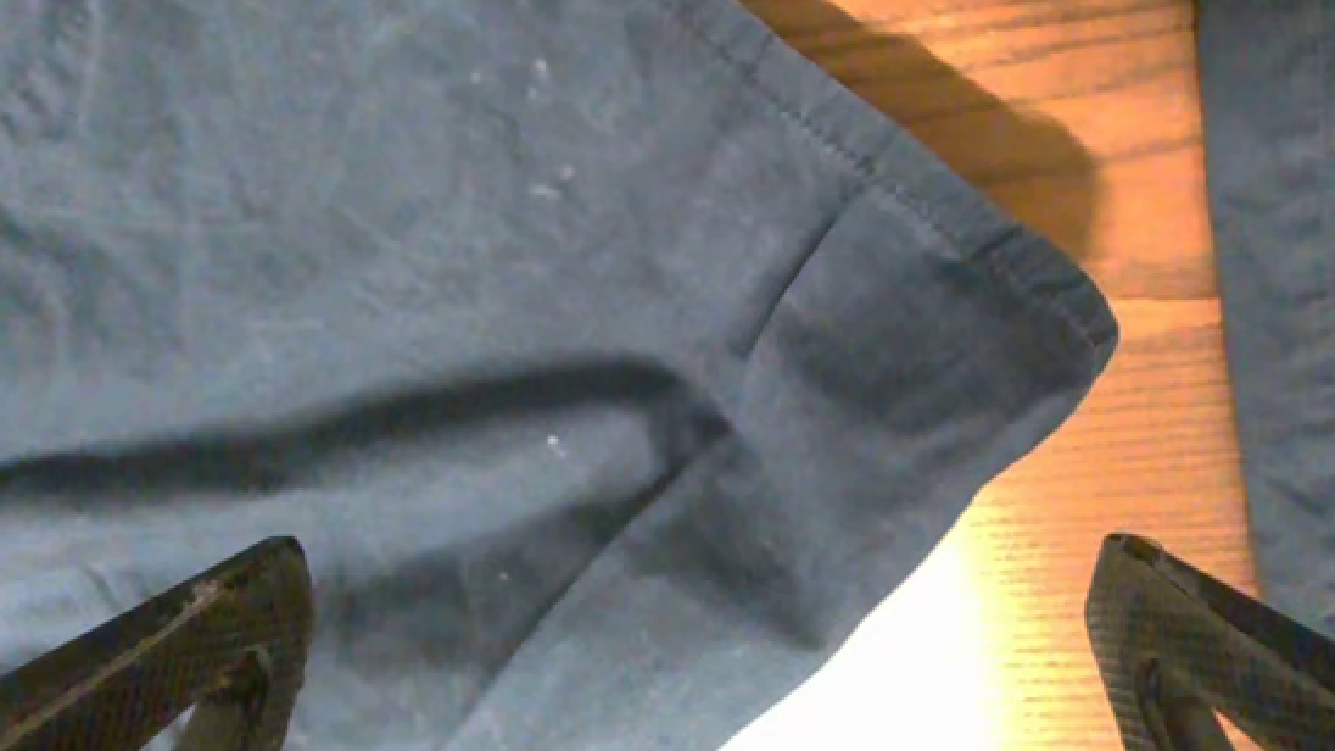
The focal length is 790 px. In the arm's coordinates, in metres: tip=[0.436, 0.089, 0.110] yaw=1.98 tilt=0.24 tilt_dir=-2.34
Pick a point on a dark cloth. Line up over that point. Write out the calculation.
Dark cloth: at (449, 276)
Spot straight below the gripper: (738, 356)
Gap right in the image ≈ -0.077 m
Gap up in the image ≈ 0.020 m
Image right, in the arm's axes = (cos(yaw), sin(yaw)) = (cos(1.98), sin(1.98)) = (-0.398, 0.917)
Image up, in the arm's axes = (-sin(yaw), cos(yaw)) = (-0.917, -0.398)
Move = gap right × image right + gap up × image up = -0.077 × (-0.398, 0.917) + 0.020 × (-0.917, -0.398) = (0.012, -0.079) m
Target = tip + move = (0.436, 0.089) + (0.012, -0.079) = (0.448, 0.010) m
Length of the move = √(0.012² + (-0.079)²) = 0.080 m
Lined up already (within 0.02 m)? 0.080 ≥ 0.02, so no
